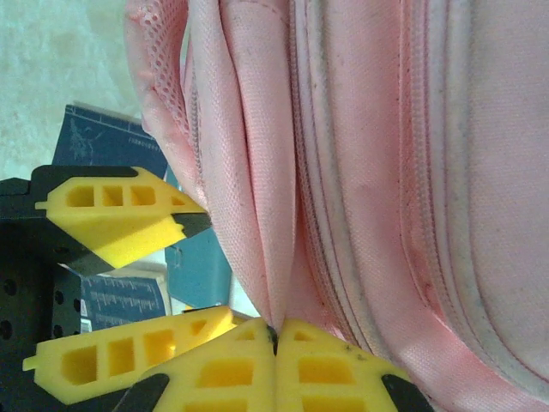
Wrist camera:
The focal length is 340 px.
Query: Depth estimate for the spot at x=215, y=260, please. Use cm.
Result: 35.2 cm
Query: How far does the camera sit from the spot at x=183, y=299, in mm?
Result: 379 mm
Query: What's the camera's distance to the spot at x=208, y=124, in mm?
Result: 88 mm
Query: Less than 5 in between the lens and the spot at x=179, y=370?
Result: yes
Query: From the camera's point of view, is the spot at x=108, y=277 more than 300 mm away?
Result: yes
